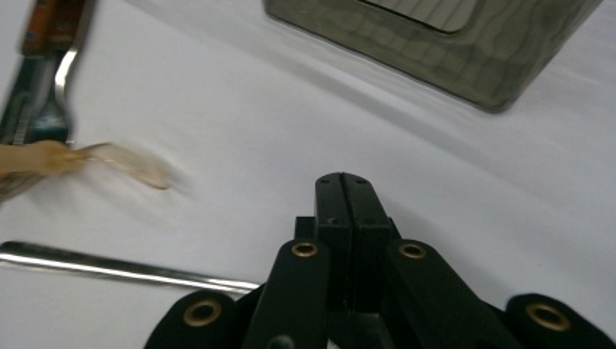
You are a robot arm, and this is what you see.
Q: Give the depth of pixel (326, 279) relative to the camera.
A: Roughly 6.0 cm from the viewpoint.
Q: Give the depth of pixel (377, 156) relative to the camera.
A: Roughly 14.5 cm from the viewpoint.
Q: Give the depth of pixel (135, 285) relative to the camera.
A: Roughly 12.6 cm from the viewpoint.
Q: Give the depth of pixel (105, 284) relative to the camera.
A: Roughly 12.7 cm from the viewpoint.
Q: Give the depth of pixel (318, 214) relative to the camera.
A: Roughly 7.9 cm from the viewpoint.
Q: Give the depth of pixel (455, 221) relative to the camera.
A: Roughly 13.0 cm from the viewpoint.
